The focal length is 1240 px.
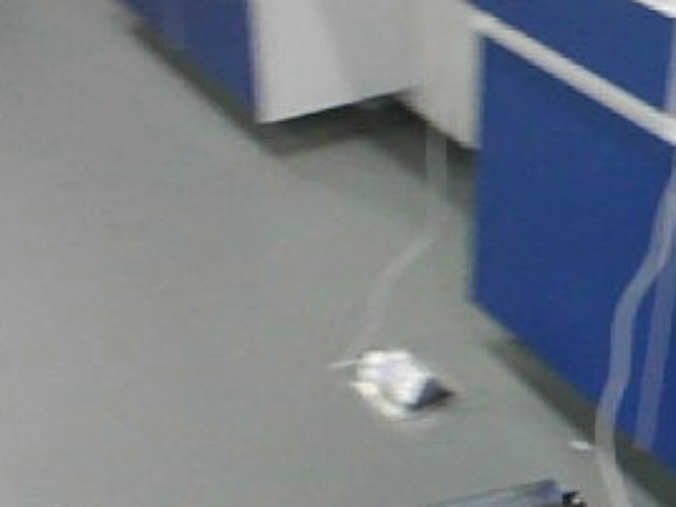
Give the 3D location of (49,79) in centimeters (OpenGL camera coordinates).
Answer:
(-60.3, 36.6, -270.7)

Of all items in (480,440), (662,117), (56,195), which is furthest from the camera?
(56,195)

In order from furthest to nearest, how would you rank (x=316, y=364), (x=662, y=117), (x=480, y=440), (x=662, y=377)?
(x=316, y=364) → (x=480, y=440) → (x=662, y=377) → (x=662, y=117)

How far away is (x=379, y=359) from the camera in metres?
1.81

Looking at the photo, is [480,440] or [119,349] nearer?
[480,440]

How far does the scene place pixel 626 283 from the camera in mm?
1485

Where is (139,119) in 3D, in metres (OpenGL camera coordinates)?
(-0.390, 0.265, -2.535)

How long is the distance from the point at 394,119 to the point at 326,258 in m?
0.53

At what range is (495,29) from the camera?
1.54 meters

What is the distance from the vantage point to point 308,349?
1.88m

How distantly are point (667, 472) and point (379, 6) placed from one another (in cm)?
112.8

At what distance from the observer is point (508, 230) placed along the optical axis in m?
1.68

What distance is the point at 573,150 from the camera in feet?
4.89

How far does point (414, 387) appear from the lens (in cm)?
175.1

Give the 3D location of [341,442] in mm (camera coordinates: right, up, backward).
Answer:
(6, -258, -1696)

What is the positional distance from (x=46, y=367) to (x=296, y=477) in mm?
444

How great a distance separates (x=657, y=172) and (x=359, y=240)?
832 mm

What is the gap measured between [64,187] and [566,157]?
1.10 meters

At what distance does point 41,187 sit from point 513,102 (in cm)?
104.9

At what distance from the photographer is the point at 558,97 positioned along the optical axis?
4.885 ft

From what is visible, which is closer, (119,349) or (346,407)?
(346,407)

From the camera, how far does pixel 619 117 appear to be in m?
1.40
